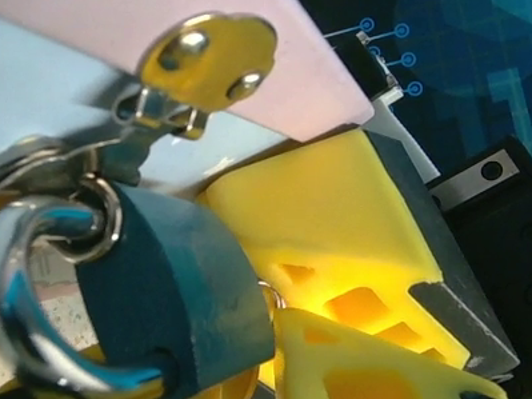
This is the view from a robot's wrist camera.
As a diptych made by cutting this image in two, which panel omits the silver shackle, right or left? Right
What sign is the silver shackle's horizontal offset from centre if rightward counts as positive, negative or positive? Negative
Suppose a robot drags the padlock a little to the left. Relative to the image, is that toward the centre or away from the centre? Away from the centre
